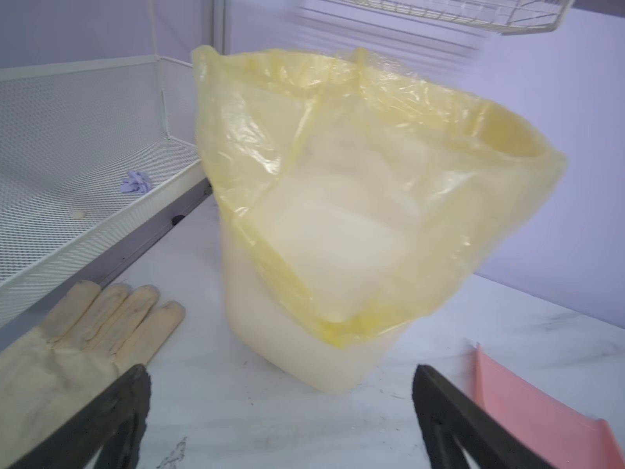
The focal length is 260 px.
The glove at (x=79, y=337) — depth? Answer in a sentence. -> The camera's distance to the glove at (x=79, y=337) comes out to 10.1 inches.
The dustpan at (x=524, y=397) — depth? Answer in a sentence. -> From the viewpoint of this photo, the dustpan at (x=524, y=397) is 14.1 inches away.
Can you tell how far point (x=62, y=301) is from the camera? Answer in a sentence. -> From the viewpoint of this photo, point (x=62, y=301) is 10.8 inches away.
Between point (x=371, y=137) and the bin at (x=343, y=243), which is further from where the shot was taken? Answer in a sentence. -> Depth comparison of the bin at (x=343, y=243) and point (x=371, y=137): the farther is the bin at (x=343, y=243).
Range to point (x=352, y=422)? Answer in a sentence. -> The camera sees point (x=352, y=422) at a depth of 11.1 inches.
